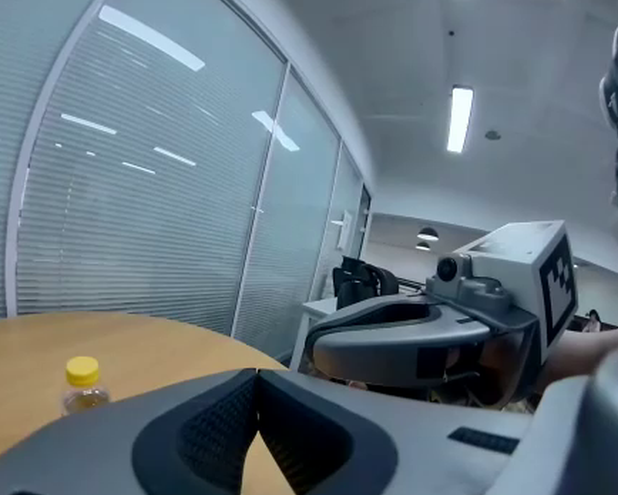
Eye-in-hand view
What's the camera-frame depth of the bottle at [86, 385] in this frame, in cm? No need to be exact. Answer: Around 13 centimetres
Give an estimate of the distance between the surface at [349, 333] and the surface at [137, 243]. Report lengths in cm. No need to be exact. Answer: Around 87 centimetres
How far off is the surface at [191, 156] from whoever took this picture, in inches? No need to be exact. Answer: Around 32 inches
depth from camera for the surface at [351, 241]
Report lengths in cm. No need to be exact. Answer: Around 321 centimetres
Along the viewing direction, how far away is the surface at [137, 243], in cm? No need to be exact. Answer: Around 66 centimetres
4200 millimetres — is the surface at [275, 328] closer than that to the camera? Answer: Yes
